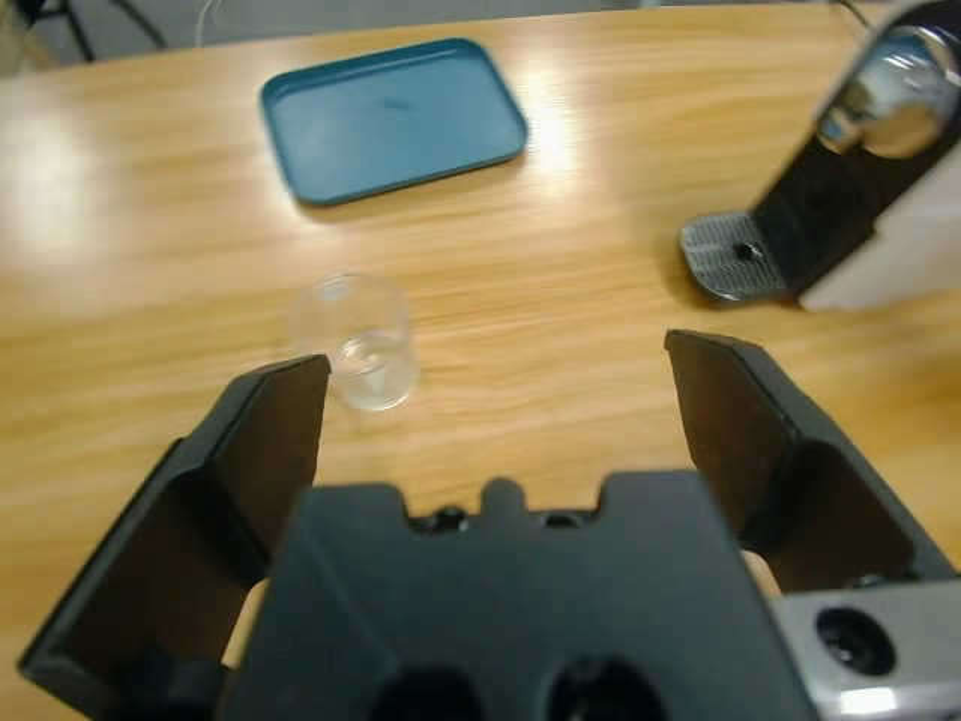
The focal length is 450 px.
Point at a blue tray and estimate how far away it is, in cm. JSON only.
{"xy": [406, 116], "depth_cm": 44.4}
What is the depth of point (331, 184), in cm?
41.2
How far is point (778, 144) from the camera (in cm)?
45.9
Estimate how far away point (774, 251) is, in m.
0.38
